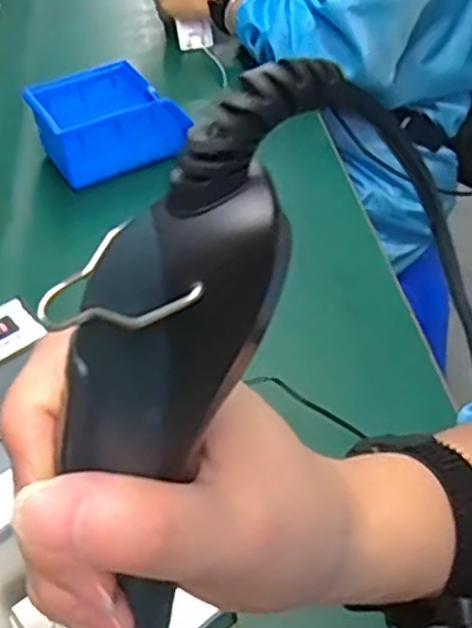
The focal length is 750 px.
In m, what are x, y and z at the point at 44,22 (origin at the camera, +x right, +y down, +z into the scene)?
(-0.280, -0.427, 1.062)

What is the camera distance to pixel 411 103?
93.1 cm

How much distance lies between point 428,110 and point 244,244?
2.885 ft

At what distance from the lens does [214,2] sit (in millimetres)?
877

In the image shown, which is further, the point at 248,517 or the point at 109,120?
the point at 109,120

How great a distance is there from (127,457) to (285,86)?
94mm

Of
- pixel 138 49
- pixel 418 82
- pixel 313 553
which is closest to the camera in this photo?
pixel 313 553

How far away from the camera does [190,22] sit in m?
0.918

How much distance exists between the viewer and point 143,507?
0.174 m

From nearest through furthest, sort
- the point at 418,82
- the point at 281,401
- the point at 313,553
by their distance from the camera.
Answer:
the point at 313,553
the point at 281,401
the point at 418,82

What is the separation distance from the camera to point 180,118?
71.4cm

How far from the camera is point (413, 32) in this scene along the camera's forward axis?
82.8 centimetres

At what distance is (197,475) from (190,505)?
0.075 ft

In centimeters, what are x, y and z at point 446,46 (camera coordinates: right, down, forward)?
(25.4, -32.5, 90.4)

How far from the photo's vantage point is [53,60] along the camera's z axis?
979 millimetres

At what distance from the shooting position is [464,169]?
1.026 m

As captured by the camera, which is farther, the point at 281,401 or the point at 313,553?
the point at 281,401

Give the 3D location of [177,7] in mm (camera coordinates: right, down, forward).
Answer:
(-74, -384, 913)

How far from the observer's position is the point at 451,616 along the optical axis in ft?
0.859

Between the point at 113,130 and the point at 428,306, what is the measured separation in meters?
0.607

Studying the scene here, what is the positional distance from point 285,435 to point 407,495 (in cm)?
6.0
